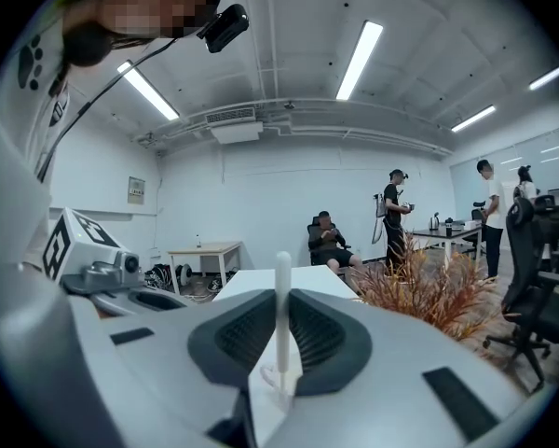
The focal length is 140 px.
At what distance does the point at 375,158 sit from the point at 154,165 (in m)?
5.304

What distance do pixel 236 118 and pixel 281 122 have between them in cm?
80.7

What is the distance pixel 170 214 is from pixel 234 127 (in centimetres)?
235.4

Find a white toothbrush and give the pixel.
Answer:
[282,304]

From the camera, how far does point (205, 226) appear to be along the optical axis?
277.7cm

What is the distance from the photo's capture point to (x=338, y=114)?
7.899 ft

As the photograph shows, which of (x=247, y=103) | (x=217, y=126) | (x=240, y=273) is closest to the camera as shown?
(x=240, y=273)

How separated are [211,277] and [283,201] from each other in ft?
7.215

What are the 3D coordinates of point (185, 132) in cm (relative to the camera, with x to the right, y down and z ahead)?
(-189.5, -183.6, 220.1)

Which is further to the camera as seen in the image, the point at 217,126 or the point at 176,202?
the point at 176,202

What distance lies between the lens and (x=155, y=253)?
8.532ft

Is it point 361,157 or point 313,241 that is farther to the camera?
point 361,157

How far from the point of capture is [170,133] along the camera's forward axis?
215.2 cm

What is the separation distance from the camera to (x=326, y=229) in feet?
7.221

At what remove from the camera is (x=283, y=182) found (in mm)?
2751

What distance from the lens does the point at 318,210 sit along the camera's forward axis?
2756 mm

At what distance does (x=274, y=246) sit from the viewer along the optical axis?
2.777m

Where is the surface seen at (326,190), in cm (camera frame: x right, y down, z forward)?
(96.6, -67.6, 274.6)
